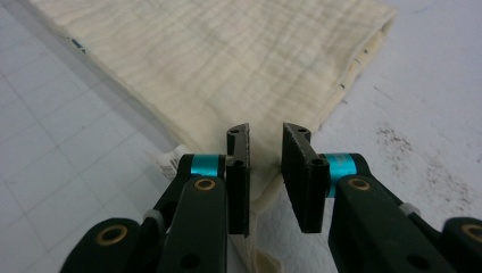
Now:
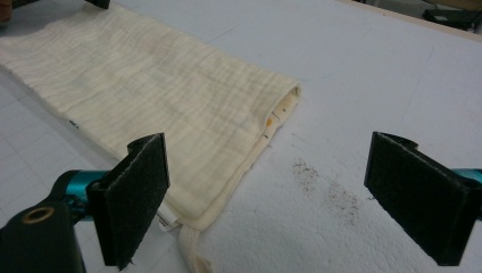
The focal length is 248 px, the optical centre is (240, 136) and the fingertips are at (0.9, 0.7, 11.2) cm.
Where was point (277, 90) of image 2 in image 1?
[366, 20]
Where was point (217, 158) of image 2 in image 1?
[276, 113]
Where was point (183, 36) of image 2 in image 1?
out of view
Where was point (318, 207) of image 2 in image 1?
[413, 194]
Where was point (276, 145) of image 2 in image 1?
[353, 100]
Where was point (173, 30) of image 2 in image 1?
out of view
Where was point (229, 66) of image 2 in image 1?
out of view
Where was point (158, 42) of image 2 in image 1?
out of view
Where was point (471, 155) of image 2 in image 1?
out of view
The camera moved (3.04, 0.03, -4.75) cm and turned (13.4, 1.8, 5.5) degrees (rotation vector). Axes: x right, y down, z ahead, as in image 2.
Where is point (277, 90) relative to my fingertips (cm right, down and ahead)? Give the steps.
Same point in image 1: (366, 20)
Lens distortion: small
Without the rotation = (366, 20) rotated by (-13.4, -1.8, -5.5) degrees = (339, 76)
Parallax in x = 339 - 277 = 62 px
Pixels from centre = 339 - 240 = 99 px
Depth = (focal length * move right - pixels from centre * move ahead) / parallax = (248 * 3.04 - 99 * (-4.75)) / 62 = (753.92 - (-470.25)) / 62 = 1224.17 / 62 = 19.7 cm
Right of the camera = (x - centre x) * depth / focal length = (277 - 240) * 19.7 / 248 = 2.9 cm
Down from the camera = (y - centre y) * depth / focal length = (90 - 136) * 19.7 / 248 = -3.7 cm
Offset = (right, down, depth) - fingertips = (2.9, -3.7, 19.7) - (0.9, 0.7, 11.2) = (2.0, -4.4, 8.5) cm
Between the fingers? no
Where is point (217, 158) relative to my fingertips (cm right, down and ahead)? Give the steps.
Same point in image 1: (276, 113)
Lens distortion: small
Without the rotation = (276, 113) rotated by (-13.4, -1.8, -5.5) degrees = (269, 168)
Parallax in x = 269 - 217 = 52 px
Pixels from centre = 269 - 240 = 29 px
Depth = (focal length * move right - pixels from centre * move ahead) / parallax = (248 * 3.04 - 29 * (-4.75)) / 52 = (753.92 - (-137.75)) / 52 = 891.67 / 52 = 17.1 cm
Right of the camera = (x - centre x) * depth / focal length = (217 - 240) * 17.1 / 248 = -1.6 cm
Down from the camera = (y - centre y) * depth / focal length = (158 - 136) * 17.1 / 248 = 1.5 cm
Offset = (right, down, depth) - fingertips = (-1.6, 1.5, 17.1) - (0.9, 0.7, 11.2) = (-2.5, 0.8, 5.9) cm
Between the fingers? no
